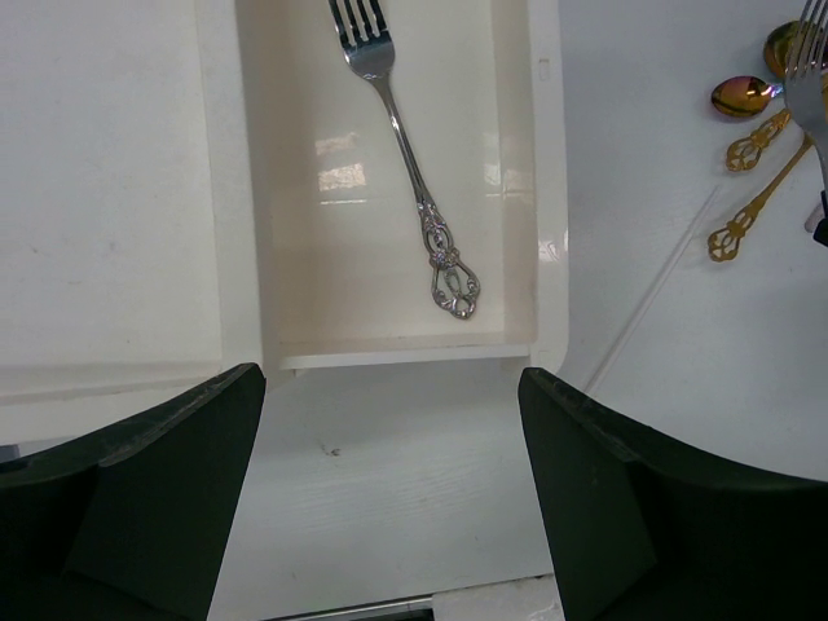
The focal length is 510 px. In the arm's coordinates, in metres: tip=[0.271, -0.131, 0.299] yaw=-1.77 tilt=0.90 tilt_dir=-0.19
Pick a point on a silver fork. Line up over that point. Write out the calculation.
Silver fork: pixel (366, 42)
Where the gripper would land: (397, 360)
Offset right in the picture ≈ -0.020 m
Offset up in the picture ≈ 0.164 m
Picture right, in the arm's axes = (cos(yaw), sin(yaw)) = (cos(-1.77), sin(-1.77)) = (-0.198, -0.980)
Picture up, in the arm's axes = (-sin(yaw), cos(yaw)) = (0.980, -0.198)
Move = offset right × picture right + offset up × picture up = -0.020 × (-0.198, -0.980) + 0.164 × (0.980, -0.198) = (0.165, -0.013) m
Goal = tip + move = (0.271, -0.131) + (0.165, -0.013) = (0.436, -0.144) m
Distance to move = √(0.165² + (-0.013)²) = 0.166 m
Already lined up (within 0.02 m)? 0.166 ≥ 0.02, so no
